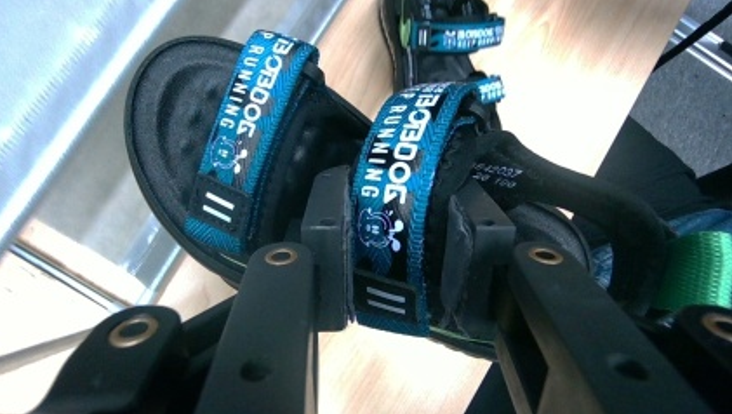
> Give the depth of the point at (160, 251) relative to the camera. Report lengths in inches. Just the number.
13.1
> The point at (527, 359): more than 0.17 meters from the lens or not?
no
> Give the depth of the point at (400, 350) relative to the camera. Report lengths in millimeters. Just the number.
340
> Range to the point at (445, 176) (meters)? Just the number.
0.101
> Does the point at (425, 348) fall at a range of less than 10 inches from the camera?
no
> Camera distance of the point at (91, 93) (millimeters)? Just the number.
155
